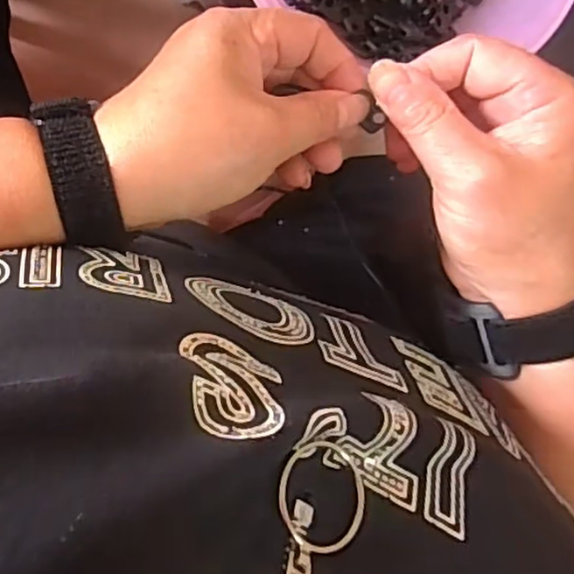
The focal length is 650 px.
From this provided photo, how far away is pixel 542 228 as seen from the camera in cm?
26.3

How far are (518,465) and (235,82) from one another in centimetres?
16.9

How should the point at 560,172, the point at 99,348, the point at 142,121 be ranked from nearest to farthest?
the point at 99,348, the point at 142,121, the point at 560,172

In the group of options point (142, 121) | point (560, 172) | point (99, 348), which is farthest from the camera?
point (560, 172)

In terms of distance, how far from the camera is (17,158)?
21.1 centimetres

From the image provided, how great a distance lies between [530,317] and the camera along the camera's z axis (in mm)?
286

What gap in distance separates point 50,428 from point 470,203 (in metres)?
0.177

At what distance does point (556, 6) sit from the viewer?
0.350 m

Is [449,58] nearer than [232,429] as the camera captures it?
No

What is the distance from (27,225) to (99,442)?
0.307 ft

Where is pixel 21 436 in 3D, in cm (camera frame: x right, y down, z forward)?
(-6.2, 3.4, 14.9)

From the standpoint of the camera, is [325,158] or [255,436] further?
[325,158]

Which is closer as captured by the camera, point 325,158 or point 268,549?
point 268,549

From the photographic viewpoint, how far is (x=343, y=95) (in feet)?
0.892

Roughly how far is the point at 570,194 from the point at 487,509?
0.377ft

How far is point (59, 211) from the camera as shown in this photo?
0.724 ft

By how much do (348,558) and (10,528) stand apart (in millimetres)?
98

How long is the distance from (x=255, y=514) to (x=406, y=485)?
0.180 feet

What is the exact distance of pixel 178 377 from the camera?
18.2 cm

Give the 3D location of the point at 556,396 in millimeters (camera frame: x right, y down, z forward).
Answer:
(101, 40, 297)

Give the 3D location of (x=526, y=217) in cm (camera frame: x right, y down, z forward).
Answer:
(8.4, -2.8, 26.0)

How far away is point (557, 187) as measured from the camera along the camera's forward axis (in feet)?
0.857

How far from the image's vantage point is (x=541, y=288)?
0.902 feet
